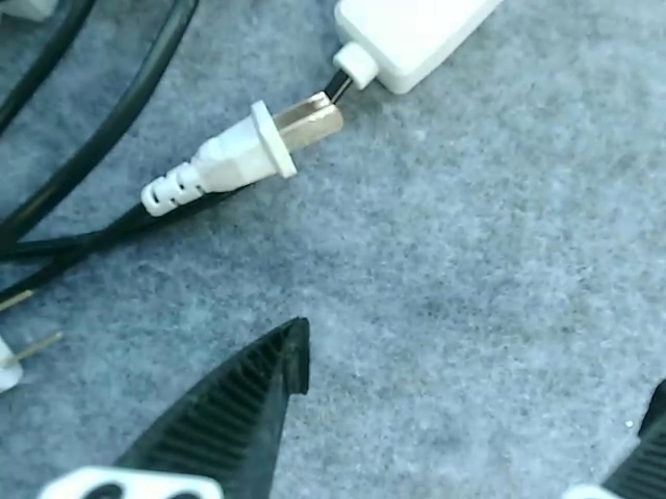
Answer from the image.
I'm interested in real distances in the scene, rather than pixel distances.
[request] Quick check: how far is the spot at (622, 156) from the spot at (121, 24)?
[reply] 15 centimeters
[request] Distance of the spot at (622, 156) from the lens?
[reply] 14 centimeters
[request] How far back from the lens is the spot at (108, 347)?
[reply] 12 centimeters
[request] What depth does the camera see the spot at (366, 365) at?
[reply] 13 centimeters
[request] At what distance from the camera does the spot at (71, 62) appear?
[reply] 13 centimeters
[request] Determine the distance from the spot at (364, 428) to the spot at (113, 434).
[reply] 7 centimeters
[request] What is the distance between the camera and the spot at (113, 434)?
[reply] 12 centimeters
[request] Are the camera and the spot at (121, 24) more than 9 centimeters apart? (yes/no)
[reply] yes
